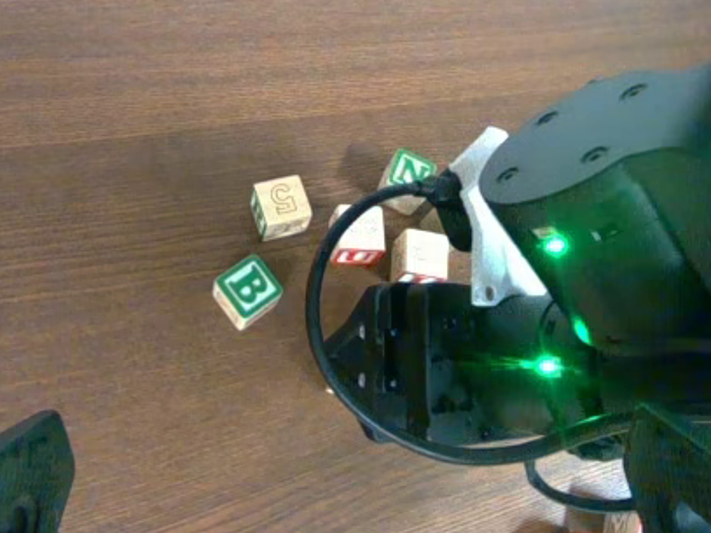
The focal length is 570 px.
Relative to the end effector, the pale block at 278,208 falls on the left.
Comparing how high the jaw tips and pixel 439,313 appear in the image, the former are lower.
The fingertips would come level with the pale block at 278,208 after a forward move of 10 inches.
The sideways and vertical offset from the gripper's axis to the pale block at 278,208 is 2 inches left and 3 inches down.
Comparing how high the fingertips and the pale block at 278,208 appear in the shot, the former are lower.
